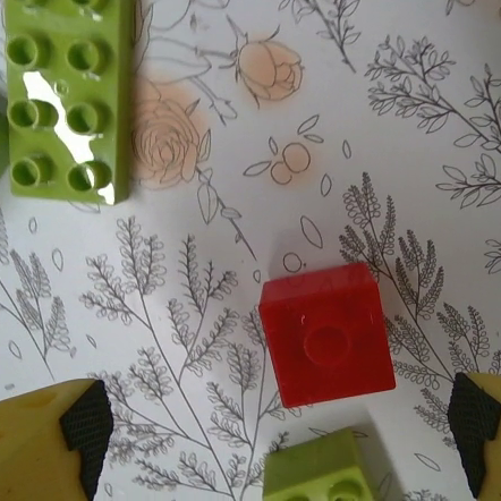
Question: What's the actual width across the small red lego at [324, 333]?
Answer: That'd be about 3.2 cm.

